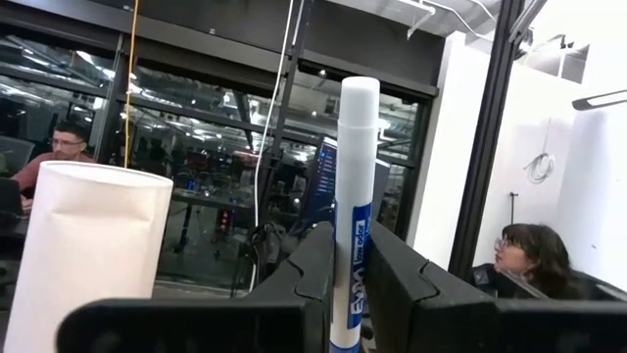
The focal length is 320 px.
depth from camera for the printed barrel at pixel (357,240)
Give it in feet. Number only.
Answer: 0.3
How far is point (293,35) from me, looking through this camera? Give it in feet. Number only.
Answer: 10.3
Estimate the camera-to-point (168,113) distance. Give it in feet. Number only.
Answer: 11.1
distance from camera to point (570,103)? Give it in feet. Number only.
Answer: 9.8
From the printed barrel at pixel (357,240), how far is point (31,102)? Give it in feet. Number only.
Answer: 13.5
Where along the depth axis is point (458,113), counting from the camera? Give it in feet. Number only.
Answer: 11.1
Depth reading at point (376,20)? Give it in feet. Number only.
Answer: 10.8
